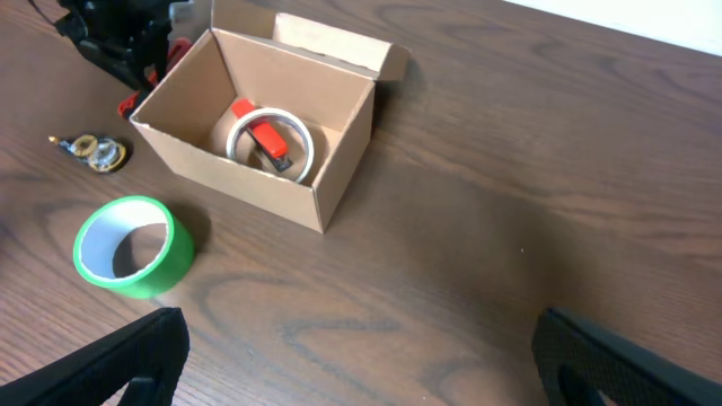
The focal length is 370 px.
Q1. closer to camera: pixel (117,56) or pixel (17,141)?
A1. pixel (117,56)

Q2. Tell me how far into the scene pixel (152,370) sits, measured from the camera. (Unit: cm) Digits only.
A2. 8.4

Q3. Relative to the camera, is pixel (369,99) nearer than pixel (40,376)? Reply YES or NO.
A3. NO

Q4. Say the depth of pixel (674,234). (Unit: cm) Digits only.
A4. 39.6

Q5. Work out how far pixel (105,126) is from the camera's viewpoint. (Unit: cm) Digits only.
A5. 45.2

Q6. Tell me the distance between pixel (105,126) and pixel (117,56). (Unit: cm) Digits only.
A6. 11.6

